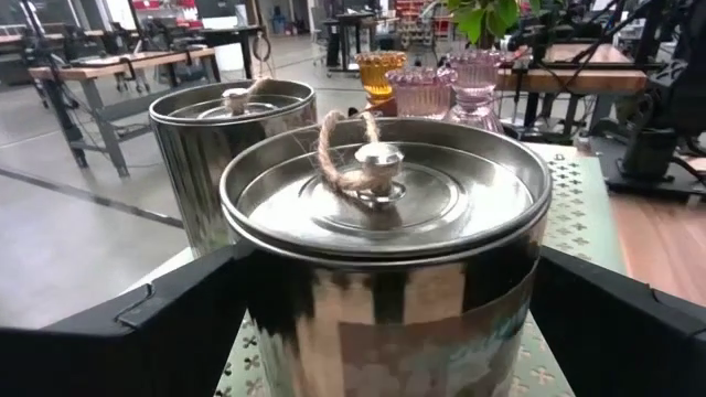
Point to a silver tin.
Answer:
(386, 236)

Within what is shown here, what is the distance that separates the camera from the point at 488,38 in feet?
1.426

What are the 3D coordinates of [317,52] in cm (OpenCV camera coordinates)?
(-56.8, -218.8, 521.5)

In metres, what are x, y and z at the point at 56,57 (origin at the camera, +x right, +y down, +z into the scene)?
(-2.537, -1.221, 2.999)

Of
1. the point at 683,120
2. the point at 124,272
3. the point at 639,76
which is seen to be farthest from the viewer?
the point at 124,272

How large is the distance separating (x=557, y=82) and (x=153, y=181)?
294.1 centimetres

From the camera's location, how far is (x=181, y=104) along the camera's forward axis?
0.190 m

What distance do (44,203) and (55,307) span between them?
1.574 metres

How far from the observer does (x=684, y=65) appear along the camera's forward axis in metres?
0.442

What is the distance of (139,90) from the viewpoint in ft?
11.283

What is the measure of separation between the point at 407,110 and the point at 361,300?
15.9cm

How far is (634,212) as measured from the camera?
53.6 centimetres

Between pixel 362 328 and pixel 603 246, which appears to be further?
pixel 603 246

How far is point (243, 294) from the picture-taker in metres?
0.097

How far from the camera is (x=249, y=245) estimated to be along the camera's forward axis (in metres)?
0.080

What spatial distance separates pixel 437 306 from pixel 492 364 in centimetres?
2.8

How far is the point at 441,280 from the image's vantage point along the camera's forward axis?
2.76 inches

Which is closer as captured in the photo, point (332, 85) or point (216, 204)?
point (216, 204)
